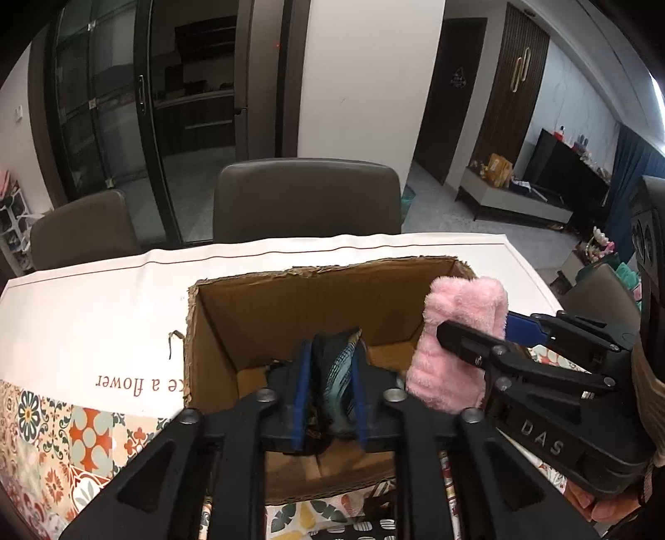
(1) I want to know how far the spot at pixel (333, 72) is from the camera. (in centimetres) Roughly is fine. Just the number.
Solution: 81
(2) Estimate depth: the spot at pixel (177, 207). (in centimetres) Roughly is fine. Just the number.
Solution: 175
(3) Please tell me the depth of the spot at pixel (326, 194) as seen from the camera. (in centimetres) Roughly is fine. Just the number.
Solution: 47
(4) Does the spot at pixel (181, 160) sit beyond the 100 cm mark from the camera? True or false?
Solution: true
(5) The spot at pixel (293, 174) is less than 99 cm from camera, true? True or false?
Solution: true
